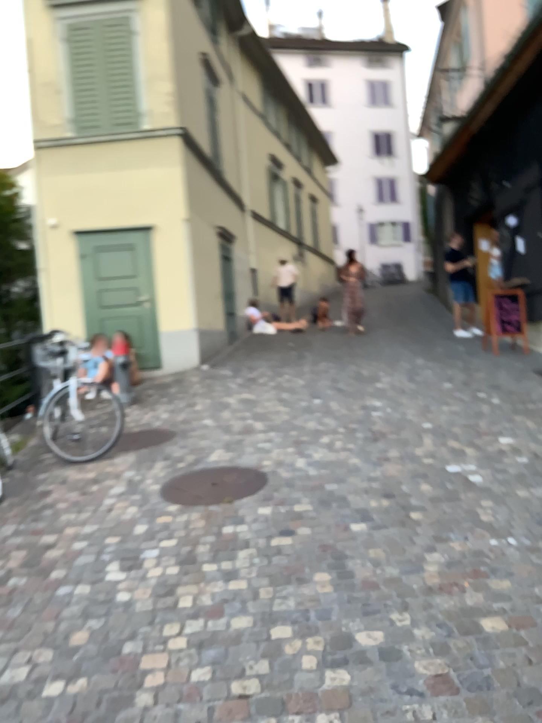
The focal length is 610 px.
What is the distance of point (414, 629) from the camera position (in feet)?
7.73

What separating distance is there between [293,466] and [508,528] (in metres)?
1.65

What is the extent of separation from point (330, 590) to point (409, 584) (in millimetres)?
348

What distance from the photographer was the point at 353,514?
11.5ft

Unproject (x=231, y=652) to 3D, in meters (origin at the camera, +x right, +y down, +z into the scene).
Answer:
(-0.15, 1.14, 2.32)

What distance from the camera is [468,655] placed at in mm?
2180

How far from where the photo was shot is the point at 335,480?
4078 mm

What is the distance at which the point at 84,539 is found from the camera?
11.4 feet

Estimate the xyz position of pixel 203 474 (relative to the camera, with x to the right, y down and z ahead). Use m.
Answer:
(-0.48, 0.87, 4.39)

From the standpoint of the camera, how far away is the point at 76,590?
9.48 ft

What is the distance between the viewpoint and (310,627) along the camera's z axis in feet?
8.00

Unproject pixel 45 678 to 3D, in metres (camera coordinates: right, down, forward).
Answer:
(-0.83, 1.19, 2.25)

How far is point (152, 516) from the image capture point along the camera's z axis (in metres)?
3.71

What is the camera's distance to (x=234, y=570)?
2965 millimetres

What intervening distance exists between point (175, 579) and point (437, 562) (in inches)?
49.1

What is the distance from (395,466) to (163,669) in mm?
2412
